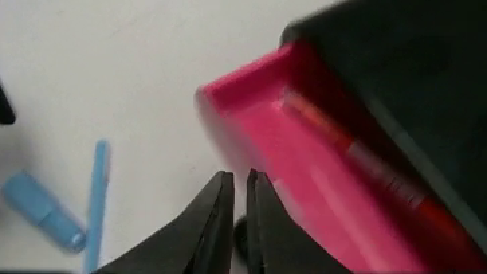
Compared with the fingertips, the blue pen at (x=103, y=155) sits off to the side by thirteen centimetres to the left.
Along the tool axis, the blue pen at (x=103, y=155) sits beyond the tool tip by seventeen centimetres.
